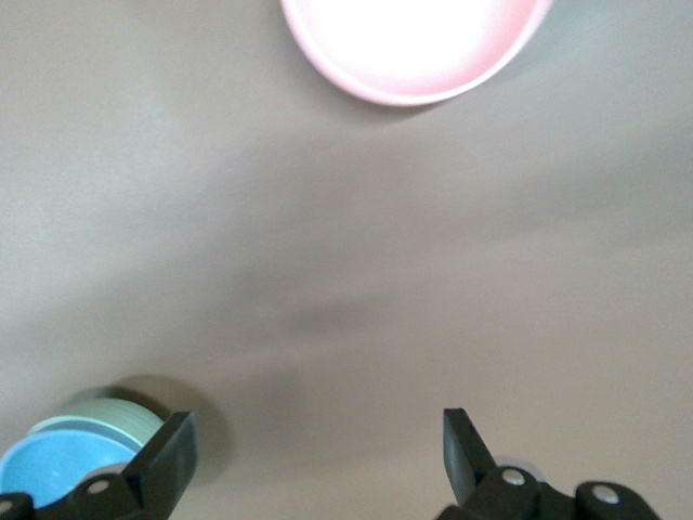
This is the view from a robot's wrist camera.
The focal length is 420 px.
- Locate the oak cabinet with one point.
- I don't see the oak cabinet anywhere in the frame.
